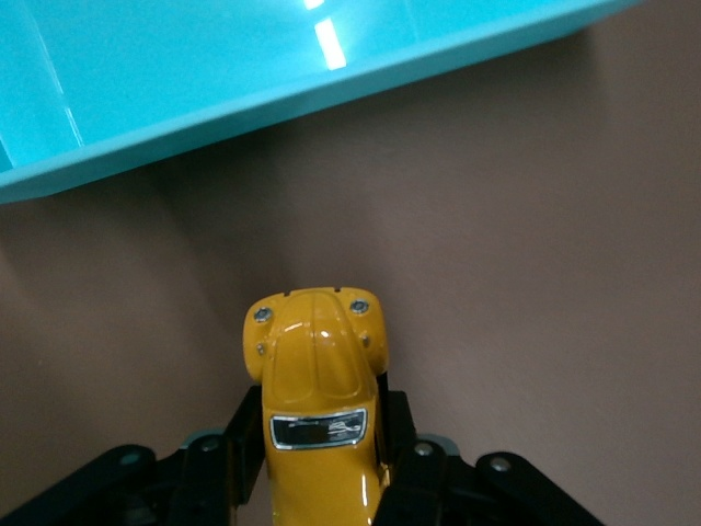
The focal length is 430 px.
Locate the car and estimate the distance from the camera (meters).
(317, 410), 0.131m
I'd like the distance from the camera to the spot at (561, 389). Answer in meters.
0.268m
